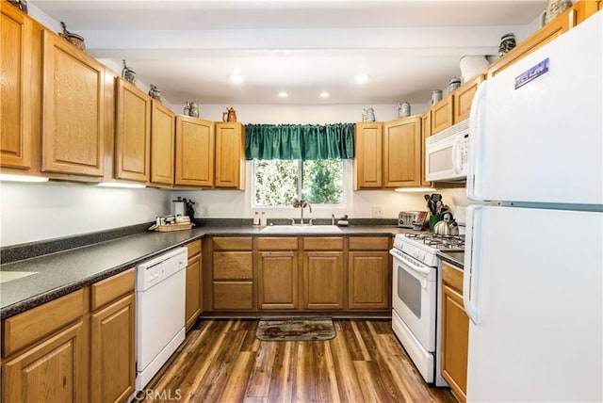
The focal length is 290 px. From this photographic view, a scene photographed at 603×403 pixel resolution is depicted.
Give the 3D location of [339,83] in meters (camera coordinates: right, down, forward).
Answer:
(0.41, -1.26, 3.04)

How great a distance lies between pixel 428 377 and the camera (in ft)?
6.48

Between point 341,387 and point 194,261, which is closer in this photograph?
point 341,387

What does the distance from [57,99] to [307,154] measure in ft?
8.20

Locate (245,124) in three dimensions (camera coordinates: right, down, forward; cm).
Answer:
(-72, -98, 366)

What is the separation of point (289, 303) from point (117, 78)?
252cm

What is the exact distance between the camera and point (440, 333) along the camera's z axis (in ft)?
6.41

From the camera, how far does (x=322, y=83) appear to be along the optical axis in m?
3.04

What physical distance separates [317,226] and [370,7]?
2329 millimetres

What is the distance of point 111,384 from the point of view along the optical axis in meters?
1.55

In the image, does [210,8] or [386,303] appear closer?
[210,8]

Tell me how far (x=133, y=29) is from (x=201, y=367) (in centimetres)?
262

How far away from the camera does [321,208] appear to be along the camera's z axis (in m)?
3.72

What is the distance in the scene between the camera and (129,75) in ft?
7.80

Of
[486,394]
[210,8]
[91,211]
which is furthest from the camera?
[91,211]

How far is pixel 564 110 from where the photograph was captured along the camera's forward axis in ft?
2.61

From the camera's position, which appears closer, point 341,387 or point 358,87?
point 341,387

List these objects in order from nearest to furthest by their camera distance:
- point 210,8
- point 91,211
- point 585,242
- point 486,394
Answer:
point 585,242 < point 486,394 < point 210,8 < point 91,211

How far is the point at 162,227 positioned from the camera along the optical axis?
3111 mm

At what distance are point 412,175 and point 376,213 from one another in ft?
2.42

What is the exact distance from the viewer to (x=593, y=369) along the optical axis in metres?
0.72

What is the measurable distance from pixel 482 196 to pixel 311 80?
2291mm

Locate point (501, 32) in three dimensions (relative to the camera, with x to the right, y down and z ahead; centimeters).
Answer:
(148, -125, 212)
